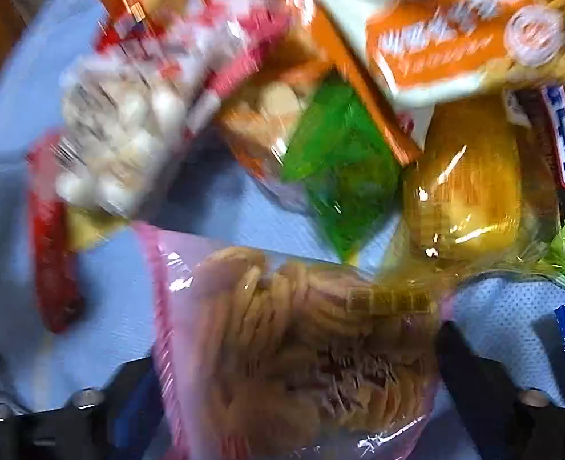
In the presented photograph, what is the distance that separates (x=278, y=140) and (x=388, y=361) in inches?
3.07

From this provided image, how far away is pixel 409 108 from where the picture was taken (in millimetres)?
80

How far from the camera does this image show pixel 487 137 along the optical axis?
8.9 cm

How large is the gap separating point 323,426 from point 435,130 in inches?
3.68

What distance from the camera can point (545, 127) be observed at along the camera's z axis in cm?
8.7

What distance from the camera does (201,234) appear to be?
146 millimetres

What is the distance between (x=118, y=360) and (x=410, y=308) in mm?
125

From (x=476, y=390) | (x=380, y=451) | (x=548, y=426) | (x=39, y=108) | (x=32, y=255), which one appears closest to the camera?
(x=548, y=426)

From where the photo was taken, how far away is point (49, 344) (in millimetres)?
150

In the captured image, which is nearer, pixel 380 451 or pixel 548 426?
pixel 548 426

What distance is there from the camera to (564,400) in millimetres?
95

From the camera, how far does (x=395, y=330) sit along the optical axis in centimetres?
9.5

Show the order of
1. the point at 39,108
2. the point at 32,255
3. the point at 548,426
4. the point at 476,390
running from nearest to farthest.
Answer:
the point at 548,426, the point at 476,390, the point at 32,255, the point at 39,108

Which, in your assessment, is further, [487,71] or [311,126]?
[311,126]

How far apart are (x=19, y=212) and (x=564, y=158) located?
0.280 m

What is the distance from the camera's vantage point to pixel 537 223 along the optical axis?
0.331 feet

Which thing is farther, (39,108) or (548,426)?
(39,108)

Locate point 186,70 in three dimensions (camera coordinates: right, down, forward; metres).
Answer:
(-0.034, -0.054, 0.109)

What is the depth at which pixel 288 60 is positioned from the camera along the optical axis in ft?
0.370

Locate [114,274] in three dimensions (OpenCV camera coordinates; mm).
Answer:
(-79, 20, 151)

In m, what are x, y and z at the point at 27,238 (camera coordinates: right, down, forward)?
(-0.155, 0.005, 0.171)

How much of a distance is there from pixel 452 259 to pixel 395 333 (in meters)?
0.029

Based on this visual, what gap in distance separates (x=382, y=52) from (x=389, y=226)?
0.222 feet
